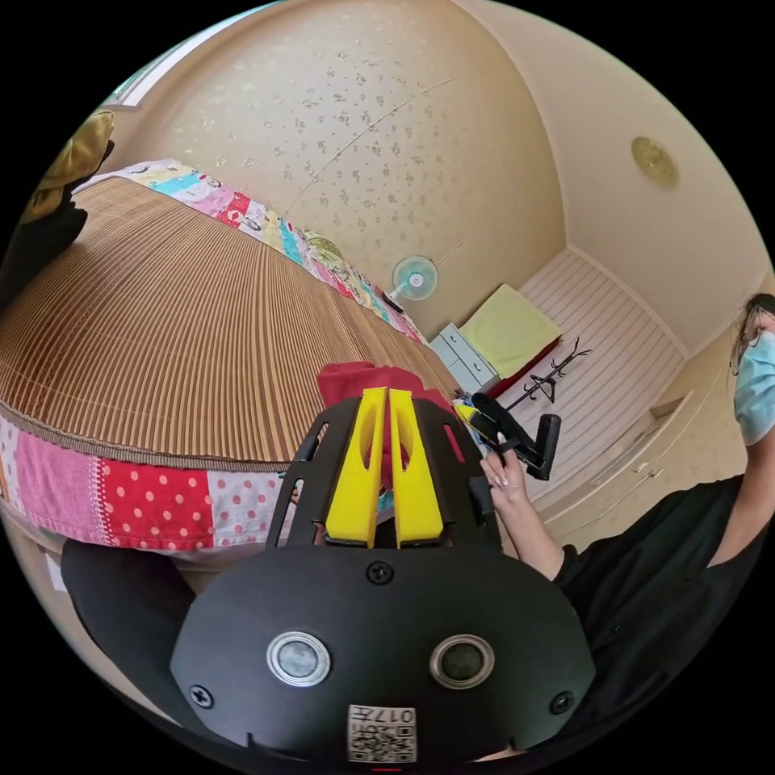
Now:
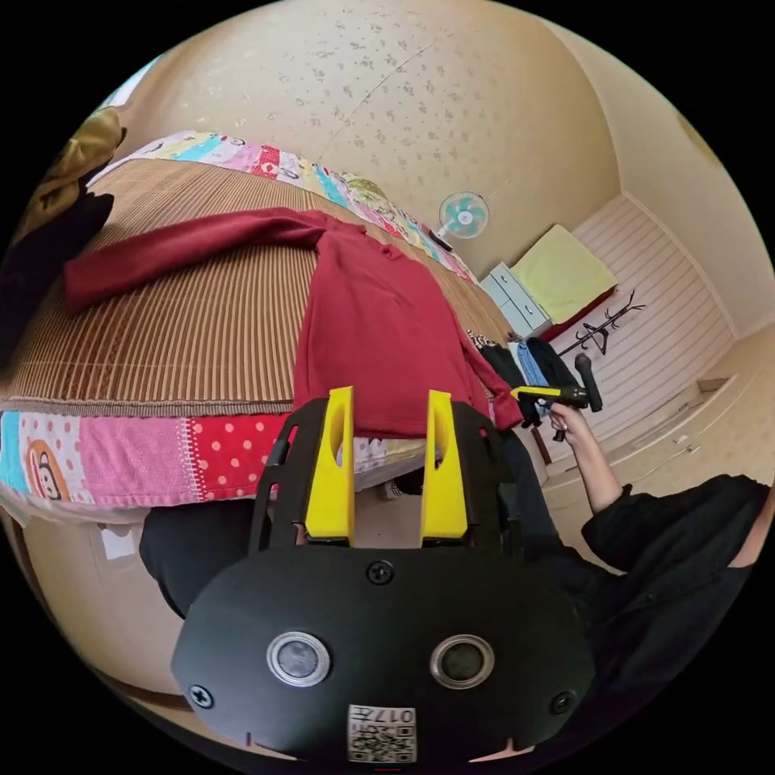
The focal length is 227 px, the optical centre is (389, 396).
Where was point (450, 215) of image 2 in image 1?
[402, 278]
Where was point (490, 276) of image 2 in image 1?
[439, 336]
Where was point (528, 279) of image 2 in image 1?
[476, 338]
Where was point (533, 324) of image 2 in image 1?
[481, 381]
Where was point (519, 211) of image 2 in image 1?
[468, 273]
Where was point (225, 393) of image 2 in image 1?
[136, 439]
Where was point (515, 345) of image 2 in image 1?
[460, 402]
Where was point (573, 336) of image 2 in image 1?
[521, 388]
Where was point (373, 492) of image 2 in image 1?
hidden
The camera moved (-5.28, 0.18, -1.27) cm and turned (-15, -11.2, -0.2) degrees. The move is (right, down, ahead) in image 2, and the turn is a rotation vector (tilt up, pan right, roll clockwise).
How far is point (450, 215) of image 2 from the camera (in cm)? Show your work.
In image 1: (402, 278)
Lens distortion: too large to triangulate
Estimated depth ≈ 155.4 cm
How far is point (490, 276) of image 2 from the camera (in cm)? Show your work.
In image 1: (439, 336)
Lens distortion: too large to triangulate
Estimated depth ≈ 255.0 cm
